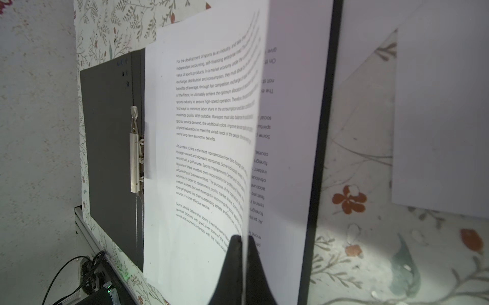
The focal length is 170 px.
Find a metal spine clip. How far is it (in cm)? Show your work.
Position in the image: (136, 142)
Opposite edges: (136, 107), (136, 193)
Size in pixels = 193 − 107 = 86 px
Actual size ≈ 10.1 cm
Depth = focal length × actual size ÷ size in pixels = 170 × 10.1 ÷ 86 = 20.0 cm
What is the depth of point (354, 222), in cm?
10.2
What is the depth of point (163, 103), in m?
0.199
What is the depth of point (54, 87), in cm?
41.9
